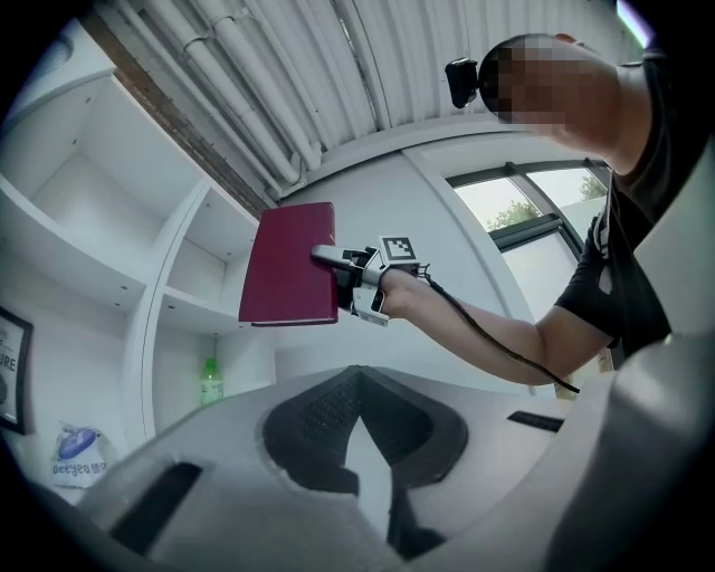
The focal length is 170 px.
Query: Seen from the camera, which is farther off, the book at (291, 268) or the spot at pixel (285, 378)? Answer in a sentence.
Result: Depth comparison of the book at (291, 268) and the spot at pixel (285, 378): the farther is the spot at pixel (285, 378).
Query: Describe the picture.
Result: A fisheye view shows a person with a blurred face using a gripper device on their hand to hold a dark red book near white shelves.
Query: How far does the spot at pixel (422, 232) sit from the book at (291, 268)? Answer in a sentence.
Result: The book at (291, 268) and the spot at pixel (422, 232) are 0.681 m apart.
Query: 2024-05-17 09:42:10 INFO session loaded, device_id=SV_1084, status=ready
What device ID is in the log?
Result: The device ID in the log is SV_1084.
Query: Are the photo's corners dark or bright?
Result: The corners are mostly dark, as the fisheye view fades to black there.
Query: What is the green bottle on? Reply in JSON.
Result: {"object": "green bottle", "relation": "on", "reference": "white shelf"}
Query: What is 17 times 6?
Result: 17 times 6 is 102.
